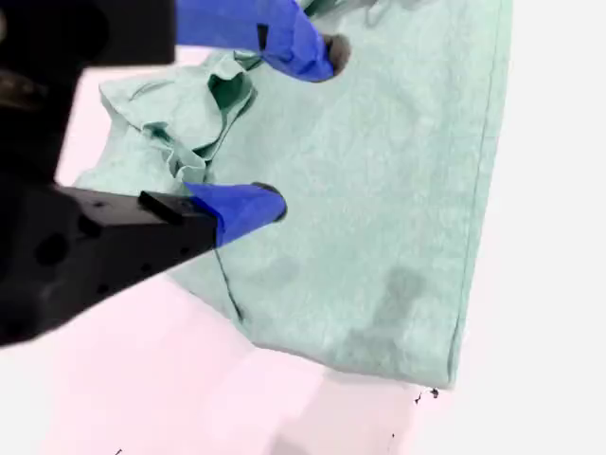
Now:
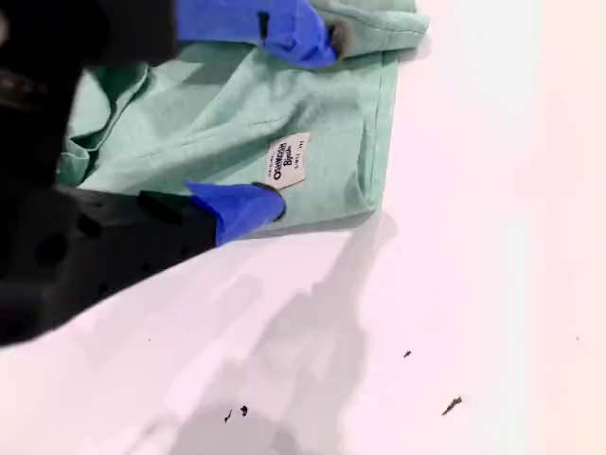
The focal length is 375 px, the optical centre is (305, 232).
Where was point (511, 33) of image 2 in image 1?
out of view
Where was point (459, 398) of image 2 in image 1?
out of view
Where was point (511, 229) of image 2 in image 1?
out of view
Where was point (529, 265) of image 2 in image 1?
out of view
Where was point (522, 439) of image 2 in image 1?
out of view
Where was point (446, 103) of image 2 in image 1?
out of view
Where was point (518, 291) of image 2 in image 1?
out of view
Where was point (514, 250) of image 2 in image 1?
out of view
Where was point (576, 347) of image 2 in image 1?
out of view
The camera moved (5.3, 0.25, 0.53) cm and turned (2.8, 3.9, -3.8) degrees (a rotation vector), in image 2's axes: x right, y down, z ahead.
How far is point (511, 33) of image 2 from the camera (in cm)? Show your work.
Match in image 1: out of view, so can't triangulate
Depth ≈ 12.7 cm
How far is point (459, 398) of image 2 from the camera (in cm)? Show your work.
Match in image 1: out of view, so can't triangulate
Depth ≈ 10.0 cm
